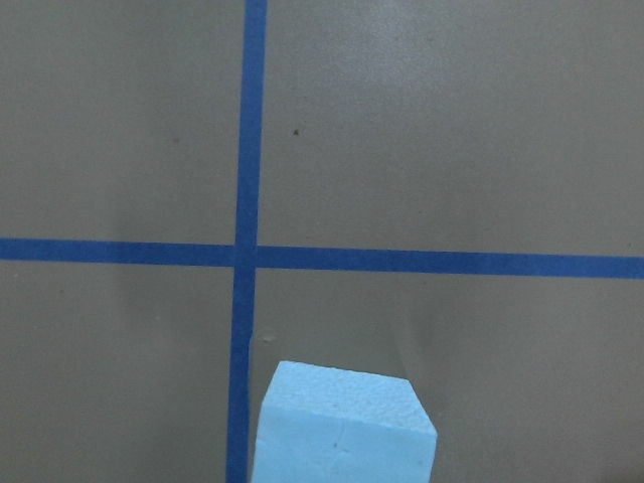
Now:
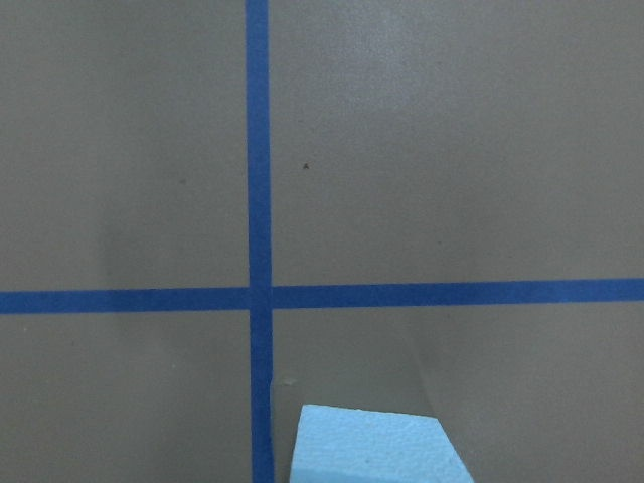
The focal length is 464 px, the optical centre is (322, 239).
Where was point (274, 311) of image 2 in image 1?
[257, 270]
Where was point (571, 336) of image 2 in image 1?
[541, 309]
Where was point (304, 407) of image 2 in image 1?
[281, 362]
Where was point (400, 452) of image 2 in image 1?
[369, 402]
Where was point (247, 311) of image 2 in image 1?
[231, 268]
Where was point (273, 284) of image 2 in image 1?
[258, 243]
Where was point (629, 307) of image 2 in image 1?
[599, 284]
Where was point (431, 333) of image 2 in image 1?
[407, 299]
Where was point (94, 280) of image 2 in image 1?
[85, 230]
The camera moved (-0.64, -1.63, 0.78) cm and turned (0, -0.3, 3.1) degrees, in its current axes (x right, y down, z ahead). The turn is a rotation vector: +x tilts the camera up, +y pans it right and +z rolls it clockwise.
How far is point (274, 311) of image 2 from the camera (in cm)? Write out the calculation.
In image 1: (257, 270)
Lens distortion: small
Without the rotation = (257, 270) rotated by (0, 0.3, -3.1) degrees = (261, 273)
Shift in y = 273 − 311 = -38 px
Pixels from centre = 273 − 239 = 34 px
Depth = (focal length × move down − pixels from centre × move ahead) ÷ shift = (464 × (-1.63) − 34 × 0.78) ÷ (-38) = (-756.32 − 26.52) ÷ (-38) = -782.84 ÷ (-38) = 20.6 cm
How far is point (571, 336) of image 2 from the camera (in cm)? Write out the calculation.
In image 1: (541, 309)
Lens distortion: small
Without the rotation = (541, 309) rotated by (0, 0.3, -3.1) degrees = (547, 297)
Shift in y = 297 − 336 = -39 px
Pixels from centre = 297 − 239 = 58 px
Depth = (focal length × move down − pixels from centre × move ahead) ÷ shift = (464 × (-1.63) − 58 × 0.78) ÷ (-39) = (-756.32 − 45.24) ÷ (-39) = -801.56 ÷ (-39) = 20.6 cm
